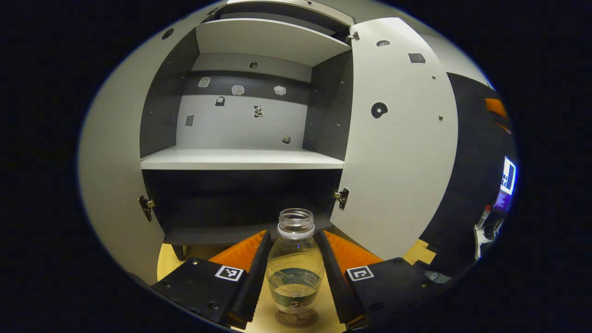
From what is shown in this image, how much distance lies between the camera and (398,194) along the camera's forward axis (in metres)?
0.214

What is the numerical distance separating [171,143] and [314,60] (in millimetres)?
623

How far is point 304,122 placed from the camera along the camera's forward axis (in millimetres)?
561

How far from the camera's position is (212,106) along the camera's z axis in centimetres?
40.7

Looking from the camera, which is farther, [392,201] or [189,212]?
[189,212]

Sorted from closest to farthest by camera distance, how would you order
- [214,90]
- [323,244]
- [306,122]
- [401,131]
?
1. [323,244]
2. [401,131]
3. [214,90]
4. [306,122]

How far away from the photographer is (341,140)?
378 mm

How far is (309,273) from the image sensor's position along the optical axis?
0.101 meters

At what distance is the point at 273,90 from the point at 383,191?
0.509 meters

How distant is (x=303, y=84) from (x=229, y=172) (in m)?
0.483

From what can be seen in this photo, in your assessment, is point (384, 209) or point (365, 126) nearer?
point (384, 209)

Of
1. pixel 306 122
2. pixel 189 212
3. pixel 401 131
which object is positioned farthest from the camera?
pixel 306 122

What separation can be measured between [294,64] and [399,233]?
2.324 feet

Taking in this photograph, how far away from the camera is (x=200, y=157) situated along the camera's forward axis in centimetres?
24.8

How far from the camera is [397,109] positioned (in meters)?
0.204

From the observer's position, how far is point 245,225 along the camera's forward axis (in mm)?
328

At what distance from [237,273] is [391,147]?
294mm

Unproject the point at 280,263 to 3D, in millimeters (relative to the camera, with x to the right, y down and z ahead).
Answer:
(-12, 95, 107)

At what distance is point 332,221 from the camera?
0.370 m

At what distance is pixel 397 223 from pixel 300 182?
396 millimetres

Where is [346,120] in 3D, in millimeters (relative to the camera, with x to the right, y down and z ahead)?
(137, -148, 355)

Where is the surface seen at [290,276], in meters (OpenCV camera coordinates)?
(-0.004, 0.109, 0.100)
